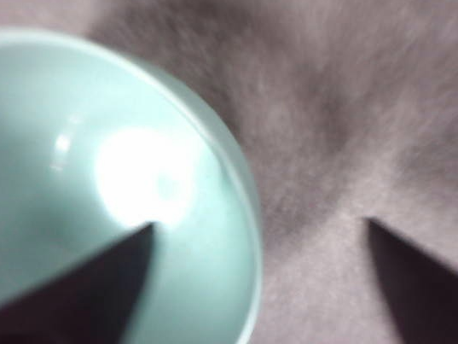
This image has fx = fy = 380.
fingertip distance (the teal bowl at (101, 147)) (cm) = 8
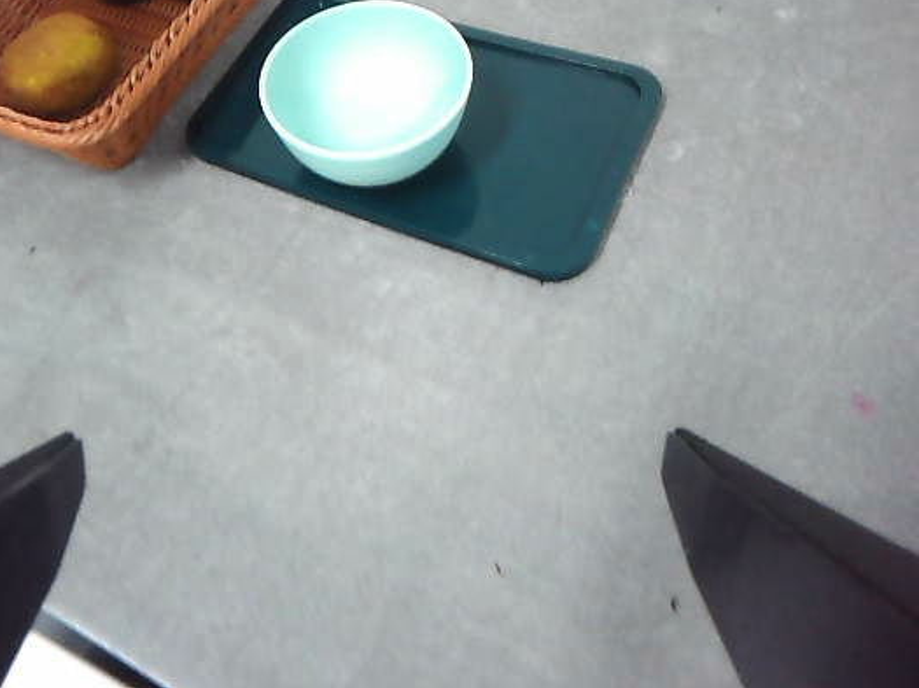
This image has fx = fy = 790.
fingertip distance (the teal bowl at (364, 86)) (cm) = 39
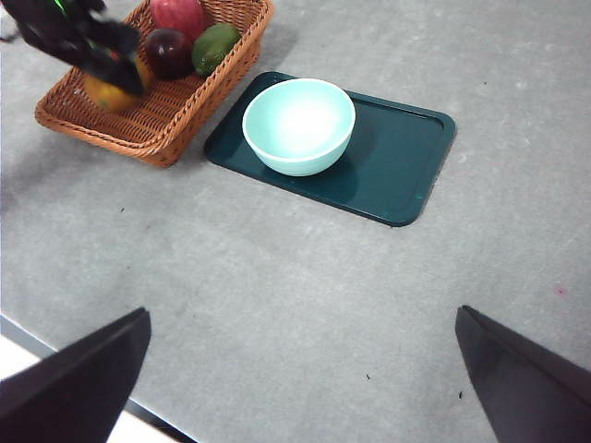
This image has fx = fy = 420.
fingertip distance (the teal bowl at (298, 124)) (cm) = 39
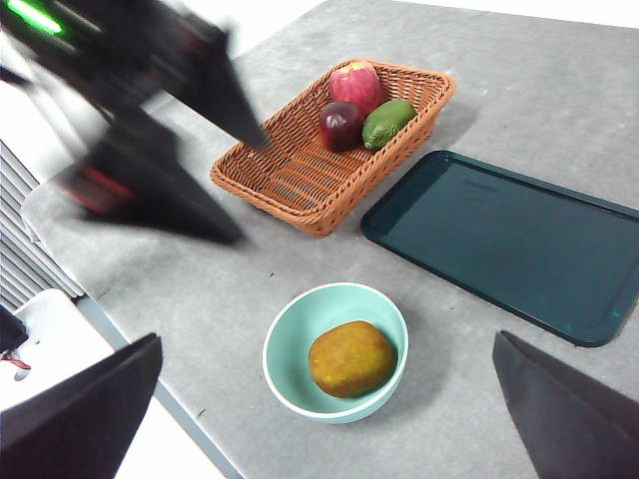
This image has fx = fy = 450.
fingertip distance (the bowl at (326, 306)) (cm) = 29
